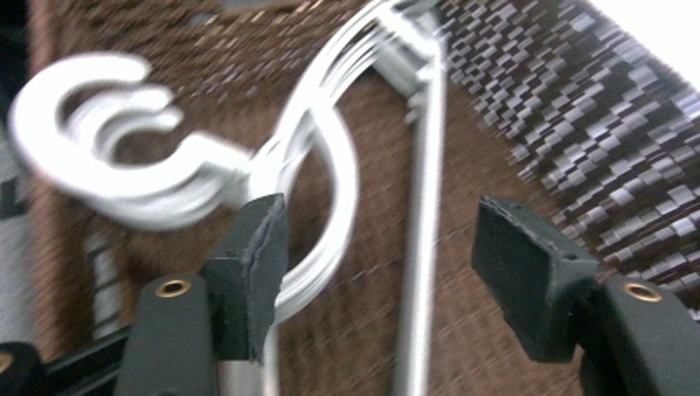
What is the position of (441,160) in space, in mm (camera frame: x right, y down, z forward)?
(70, -29, 275)

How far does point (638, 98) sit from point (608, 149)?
0.109ft

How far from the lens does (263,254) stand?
78 millimetres

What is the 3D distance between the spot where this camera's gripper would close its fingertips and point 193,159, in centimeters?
8.8

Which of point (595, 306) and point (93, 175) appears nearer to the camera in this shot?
point (595, 306)

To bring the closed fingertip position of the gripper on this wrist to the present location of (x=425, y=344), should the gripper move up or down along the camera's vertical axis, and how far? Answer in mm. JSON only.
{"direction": "down", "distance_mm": 79}

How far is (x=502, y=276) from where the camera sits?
0.09 metres

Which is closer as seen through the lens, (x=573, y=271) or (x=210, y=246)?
(x=573, y=271)

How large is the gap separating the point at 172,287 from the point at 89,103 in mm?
131

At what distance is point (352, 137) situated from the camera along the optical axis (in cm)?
28.2

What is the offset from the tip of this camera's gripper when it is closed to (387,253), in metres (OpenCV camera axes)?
(0.015, 0.029, 0.127)

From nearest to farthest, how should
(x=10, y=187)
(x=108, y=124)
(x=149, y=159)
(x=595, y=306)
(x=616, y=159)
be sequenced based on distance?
(x=595, y=306)
(x=108, y=124)
(x=616, y=159)
(x=149, y=159)
(x=10, y=187)

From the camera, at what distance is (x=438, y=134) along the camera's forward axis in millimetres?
272

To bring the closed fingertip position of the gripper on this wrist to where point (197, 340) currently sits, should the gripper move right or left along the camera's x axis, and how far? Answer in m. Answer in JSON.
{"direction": "left", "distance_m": 0.032}

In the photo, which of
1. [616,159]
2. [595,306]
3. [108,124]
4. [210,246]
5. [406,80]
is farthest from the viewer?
[406,80]

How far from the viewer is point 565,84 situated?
213mm

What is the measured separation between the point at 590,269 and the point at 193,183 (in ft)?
0.50

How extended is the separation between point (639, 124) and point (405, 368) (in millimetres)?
179

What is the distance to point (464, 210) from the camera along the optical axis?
10.10 inches

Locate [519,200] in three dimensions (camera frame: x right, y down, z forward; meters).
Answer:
(0.124, 0.002, 0.262)

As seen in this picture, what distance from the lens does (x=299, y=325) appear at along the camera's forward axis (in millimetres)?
218

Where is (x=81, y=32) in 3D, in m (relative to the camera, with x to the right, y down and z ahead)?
(-0.151, -0.093, 0.200)

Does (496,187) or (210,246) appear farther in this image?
(496,187)

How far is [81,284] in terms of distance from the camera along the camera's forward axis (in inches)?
4.81

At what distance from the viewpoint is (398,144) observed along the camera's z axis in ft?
0.92

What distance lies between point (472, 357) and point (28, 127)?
239 mm

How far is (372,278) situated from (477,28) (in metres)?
0.20
